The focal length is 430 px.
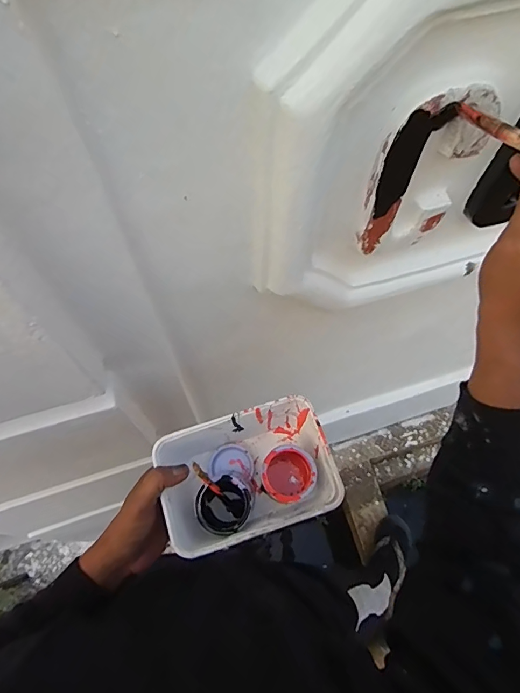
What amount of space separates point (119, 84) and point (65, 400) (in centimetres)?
33.2

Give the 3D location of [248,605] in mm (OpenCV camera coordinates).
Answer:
(-10, 242, 404)

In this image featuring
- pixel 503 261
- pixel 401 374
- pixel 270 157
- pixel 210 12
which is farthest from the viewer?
pixel 401 374

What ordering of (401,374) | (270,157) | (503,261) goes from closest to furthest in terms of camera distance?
(503,261) < (270,157) < (401,374)

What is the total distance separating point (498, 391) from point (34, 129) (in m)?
0.358

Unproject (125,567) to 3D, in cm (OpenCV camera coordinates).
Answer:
(-13.5, 22.3, 43.5)

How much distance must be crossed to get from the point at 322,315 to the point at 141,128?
373mm

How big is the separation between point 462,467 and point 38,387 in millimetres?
400

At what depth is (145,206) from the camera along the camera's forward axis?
34.5cm

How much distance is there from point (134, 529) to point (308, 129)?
1.248 ft

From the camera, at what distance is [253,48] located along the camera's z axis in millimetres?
269

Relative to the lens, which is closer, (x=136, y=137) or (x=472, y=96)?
(x=136, y=137)

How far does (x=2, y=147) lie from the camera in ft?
0.846

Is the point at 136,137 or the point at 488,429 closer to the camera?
the point at 136,137

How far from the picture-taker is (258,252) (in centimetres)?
43.6

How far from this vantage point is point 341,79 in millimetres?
273

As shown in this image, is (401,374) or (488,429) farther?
(401,374)

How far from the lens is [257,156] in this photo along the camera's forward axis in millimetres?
325

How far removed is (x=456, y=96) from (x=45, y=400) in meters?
0.473

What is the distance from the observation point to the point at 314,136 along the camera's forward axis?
0.988 ft

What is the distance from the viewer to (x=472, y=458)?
340 millimetres

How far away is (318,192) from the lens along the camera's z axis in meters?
0.371

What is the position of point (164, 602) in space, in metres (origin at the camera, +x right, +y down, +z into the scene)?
(-0.090, 0.243, 0.410)
